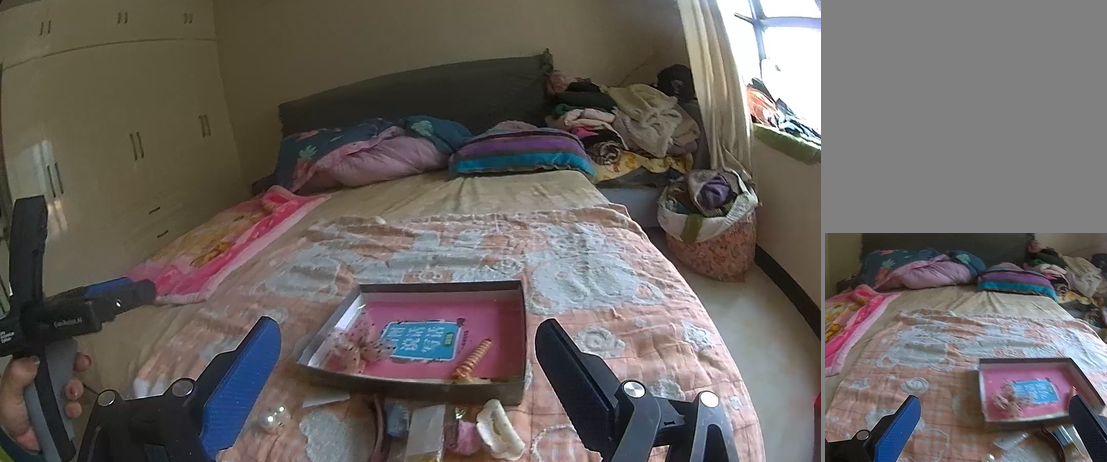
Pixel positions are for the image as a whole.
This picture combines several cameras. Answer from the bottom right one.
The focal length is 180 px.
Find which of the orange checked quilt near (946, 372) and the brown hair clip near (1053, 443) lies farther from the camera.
orange checked quilt
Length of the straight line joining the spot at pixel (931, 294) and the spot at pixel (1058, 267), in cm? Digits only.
135.9
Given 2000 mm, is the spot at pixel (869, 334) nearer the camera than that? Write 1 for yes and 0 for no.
1
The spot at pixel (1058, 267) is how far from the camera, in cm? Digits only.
161.8
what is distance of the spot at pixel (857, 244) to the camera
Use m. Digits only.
1.900
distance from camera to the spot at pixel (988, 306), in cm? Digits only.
102.3
